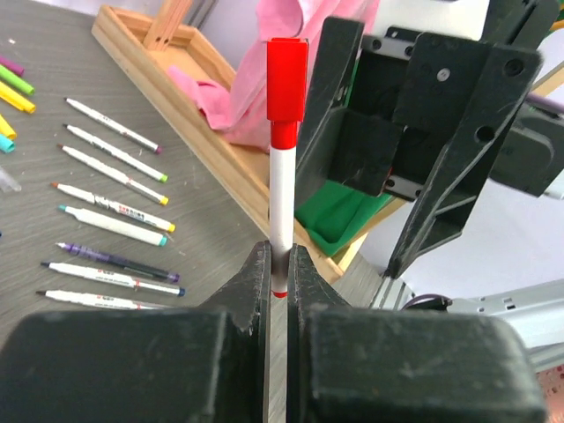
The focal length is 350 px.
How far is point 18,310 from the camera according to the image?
270 mm

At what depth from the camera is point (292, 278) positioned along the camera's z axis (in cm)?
10.3

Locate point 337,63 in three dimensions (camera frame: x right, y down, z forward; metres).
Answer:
(0.031, -0.083, 0.190)

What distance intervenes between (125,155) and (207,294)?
20.6cm

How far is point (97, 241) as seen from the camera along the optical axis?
0.350 metres

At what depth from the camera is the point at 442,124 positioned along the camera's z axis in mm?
192

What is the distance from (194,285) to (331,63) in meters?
0.294

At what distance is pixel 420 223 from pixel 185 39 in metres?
0.729

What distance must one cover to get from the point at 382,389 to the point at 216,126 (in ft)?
1.710

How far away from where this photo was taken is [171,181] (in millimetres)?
476

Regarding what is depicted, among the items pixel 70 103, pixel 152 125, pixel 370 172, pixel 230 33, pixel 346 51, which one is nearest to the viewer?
pixel 346 51

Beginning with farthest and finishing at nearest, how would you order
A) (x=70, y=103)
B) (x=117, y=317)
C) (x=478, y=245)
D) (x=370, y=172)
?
(x=478, y=245) > (x=70, y=103) > (x=370, y=172) > (x=117, y=317)

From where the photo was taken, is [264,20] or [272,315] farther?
[272,315]

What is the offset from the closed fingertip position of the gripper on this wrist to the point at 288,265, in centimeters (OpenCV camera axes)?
(0.4, 0.2, -2.7)

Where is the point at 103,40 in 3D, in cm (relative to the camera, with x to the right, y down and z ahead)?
(-29.3, -28.3, 56.0)

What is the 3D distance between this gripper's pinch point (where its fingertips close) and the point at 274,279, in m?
0.016

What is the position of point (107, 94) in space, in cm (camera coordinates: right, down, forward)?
(-25.4, -17.2, 49.9)

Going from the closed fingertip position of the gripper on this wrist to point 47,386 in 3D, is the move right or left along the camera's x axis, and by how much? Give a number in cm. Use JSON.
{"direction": "left", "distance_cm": 1.8}

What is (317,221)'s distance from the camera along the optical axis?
0.515 meters

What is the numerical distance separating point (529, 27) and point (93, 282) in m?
0.397

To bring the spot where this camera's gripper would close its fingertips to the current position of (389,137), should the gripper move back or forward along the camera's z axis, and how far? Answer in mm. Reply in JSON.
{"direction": "forward", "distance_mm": 61}

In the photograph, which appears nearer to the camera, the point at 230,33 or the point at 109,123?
the point at 109,123

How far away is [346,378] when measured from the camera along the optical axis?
0.031 metres

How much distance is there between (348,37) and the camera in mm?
188

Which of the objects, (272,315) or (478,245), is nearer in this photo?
(272,315)

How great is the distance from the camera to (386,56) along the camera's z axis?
0.658 feet
